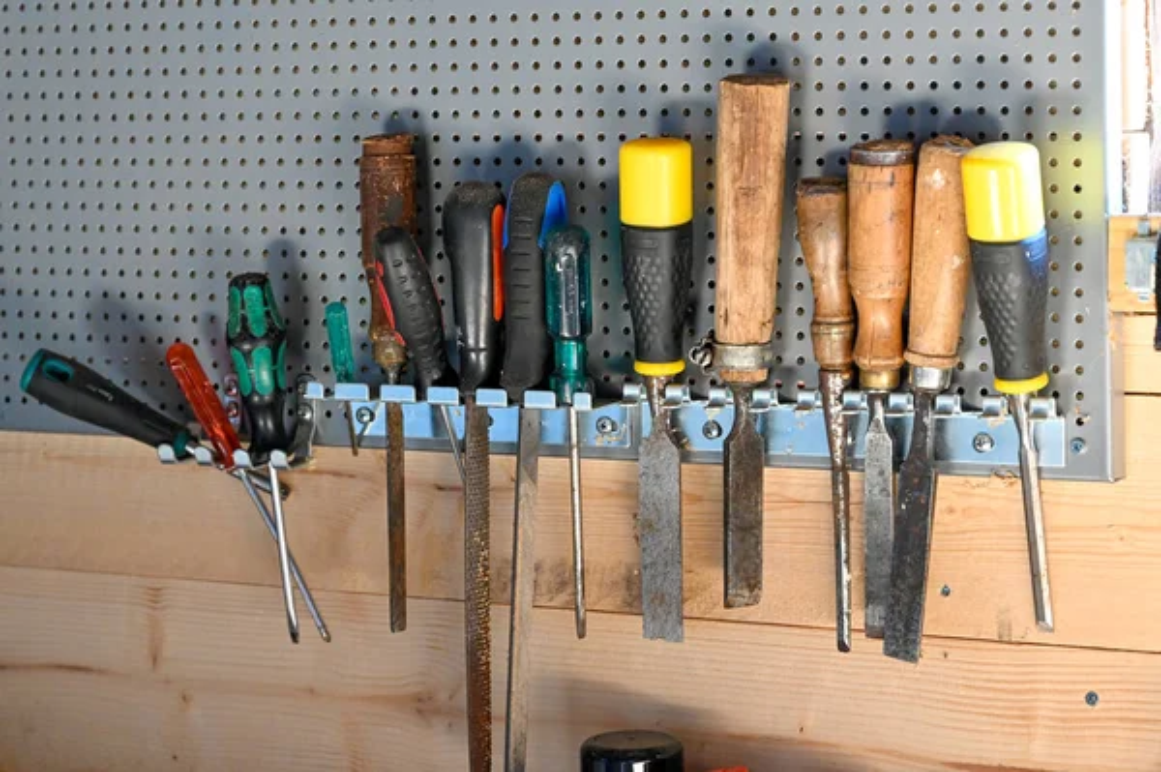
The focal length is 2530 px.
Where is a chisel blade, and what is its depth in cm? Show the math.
Pixel: (838, 504)
Edges: (831, 370), (846, 651)
Apparent size = √((846 - 831)² + (651 - 370)²) = 281 px
Actual size ≈ 14.9 cm
Depth = focal length · actual size / apparent size = 2530 · 14.9 / 281 = 134.2 cm
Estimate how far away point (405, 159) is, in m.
1.395
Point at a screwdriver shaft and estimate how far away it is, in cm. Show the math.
Pixel: (577, 523)
Edges: (569, 405), (581, 637)
Apparent size = √((581 - 569)² + (637 - 405)²) = 232 px
Actual size ≈ 12.7 cm
Depth = focal length · actual size / apparent size = 2530 · 12.7 / 232 = 138.5 cm
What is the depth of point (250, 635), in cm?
153.7
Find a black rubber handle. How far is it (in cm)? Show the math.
Pixel: (527, 281)
Edges: (517, 399), (535, 173)
Apparent size = √((535 - 517)² + (399 - 173)²) = 227 px
Actual size ≈ 12.1 cm
Depth = focal length · actual size / apparent size = 2530 · 12.1 / 227 = 134.9 cm
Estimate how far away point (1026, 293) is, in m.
1.250
